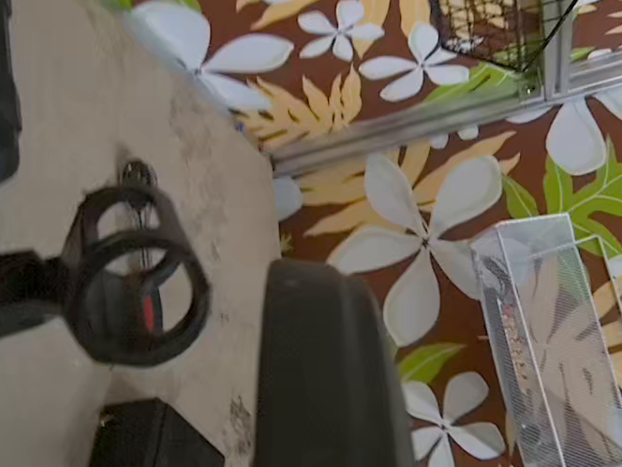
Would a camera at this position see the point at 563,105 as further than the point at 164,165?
Yes

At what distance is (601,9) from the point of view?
721 mm

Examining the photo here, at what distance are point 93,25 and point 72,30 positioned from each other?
29 mm

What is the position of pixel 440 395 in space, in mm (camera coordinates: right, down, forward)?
(169, 198, 787)

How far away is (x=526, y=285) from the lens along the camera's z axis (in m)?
0.76

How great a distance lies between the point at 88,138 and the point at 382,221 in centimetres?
47.1

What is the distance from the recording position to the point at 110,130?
1.771 feet

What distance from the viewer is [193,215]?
63.9 centimetres

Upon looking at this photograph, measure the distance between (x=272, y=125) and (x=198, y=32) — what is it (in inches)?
8.32

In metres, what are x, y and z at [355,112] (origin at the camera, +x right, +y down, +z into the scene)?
(0.064, -0.148, 0.878)

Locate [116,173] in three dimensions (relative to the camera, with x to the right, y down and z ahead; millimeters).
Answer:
(-155, -42, 533)

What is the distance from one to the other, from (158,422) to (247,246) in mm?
339

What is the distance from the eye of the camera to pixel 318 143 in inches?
36.47

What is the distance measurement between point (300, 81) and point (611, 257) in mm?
433

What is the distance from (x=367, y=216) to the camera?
35.50 inches

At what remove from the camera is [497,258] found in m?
0.71

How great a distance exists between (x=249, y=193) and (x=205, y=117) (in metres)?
0.11

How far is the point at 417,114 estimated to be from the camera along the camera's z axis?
2.899ft

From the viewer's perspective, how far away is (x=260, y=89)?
80.4 cm
